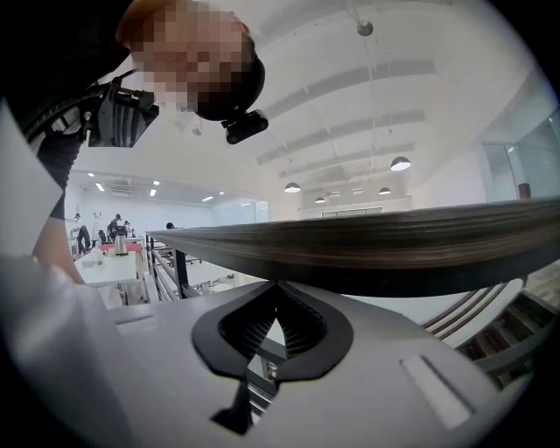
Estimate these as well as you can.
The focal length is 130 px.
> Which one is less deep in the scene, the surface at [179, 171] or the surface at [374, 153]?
The surface at [179, 171], I think.
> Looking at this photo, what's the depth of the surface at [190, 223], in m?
It's about 6.00 m away.
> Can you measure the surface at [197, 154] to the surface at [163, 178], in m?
0.98 m
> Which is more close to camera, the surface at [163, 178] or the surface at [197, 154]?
The surface at [163, 178] sits closer.
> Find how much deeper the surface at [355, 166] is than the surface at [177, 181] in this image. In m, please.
Depth difference is 1.92 m.
